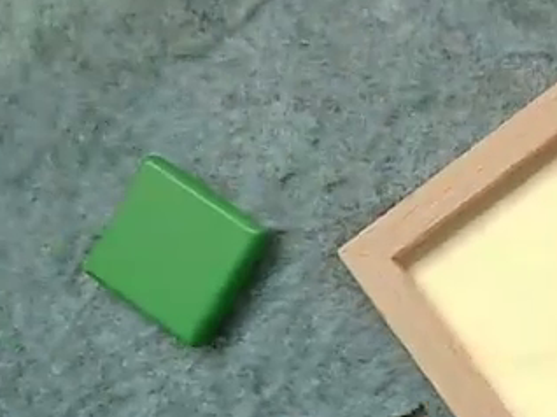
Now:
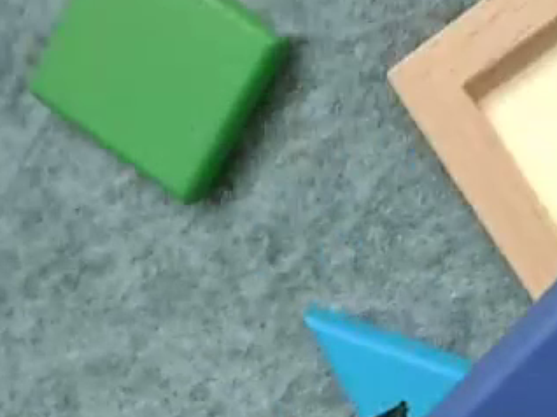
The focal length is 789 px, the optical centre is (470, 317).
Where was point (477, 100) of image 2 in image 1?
[405, 269]
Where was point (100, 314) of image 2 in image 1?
out of view
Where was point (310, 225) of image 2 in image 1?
[286, 363]
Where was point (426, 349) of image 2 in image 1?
out of view
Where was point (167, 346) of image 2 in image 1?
out of view
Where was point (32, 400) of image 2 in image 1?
out of view
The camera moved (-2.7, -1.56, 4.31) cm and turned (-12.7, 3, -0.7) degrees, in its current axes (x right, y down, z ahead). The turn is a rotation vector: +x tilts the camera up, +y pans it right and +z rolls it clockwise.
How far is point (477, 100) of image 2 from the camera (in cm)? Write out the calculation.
Match in image 1: (405, 269)
Lens distortion: small
Without the rotation = (405, 269) rotated by (12.7, -3, 0.7) degrees = (361, 86)
Disparity in x = 361 - 477 = -116 px
Pixels from centre = 361 - 470 = -109 px
Depth = (focal length × move right - pixels from centre × move ahead) / disparity = (789 × (-2.7) - (-109) × 4.31) / (-116) = (-2130.3 - (-469.79)) / (-116) = -1660.51 / (-116) = 14.3 cm
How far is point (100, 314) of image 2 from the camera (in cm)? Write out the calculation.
Match in image 1: out of view, so can't triangulate
Estimated depth ≈ 16.7 cm
